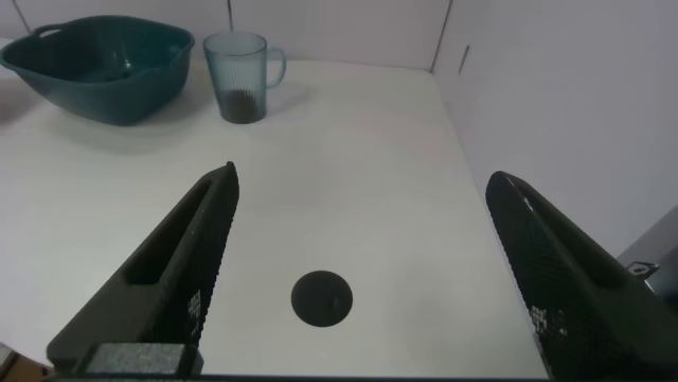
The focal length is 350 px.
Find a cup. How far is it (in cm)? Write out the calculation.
Position in the image: (243, 75)
Opposite edges: (244, 33), (244, 123)
Apparent size = 123 - 33 = 90 px
Real size ~ 12.8 cm
Depth = focal length * real size / apparent size = 350 * 12.8 / 90 = 49.8 cm
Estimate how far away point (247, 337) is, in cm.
29.5
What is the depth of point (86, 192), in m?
0.394
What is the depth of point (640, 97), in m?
0.238
